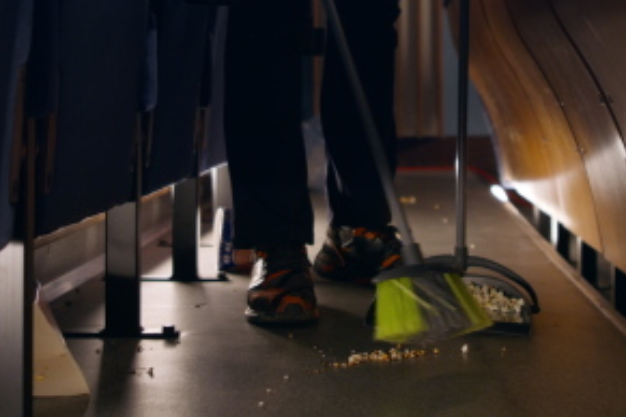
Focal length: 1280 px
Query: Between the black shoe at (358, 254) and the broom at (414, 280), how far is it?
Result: The real-world distance between the broom at (414, 280) and the black shoe at (358, 254) is approximately 67 cm.
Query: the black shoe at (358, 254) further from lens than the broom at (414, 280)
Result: yes
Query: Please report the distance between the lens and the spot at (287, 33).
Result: Looking through the camera, the spot at (287, 33) is about 242 cm away.
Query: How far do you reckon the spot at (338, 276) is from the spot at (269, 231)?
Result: The segment joining the spot at (338, 276) and the spot at (269, 231) has a length of 38 cm.
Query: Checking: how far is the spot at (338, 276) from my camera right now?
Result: The spot at (338, 276) sits 270 cm from the camera.
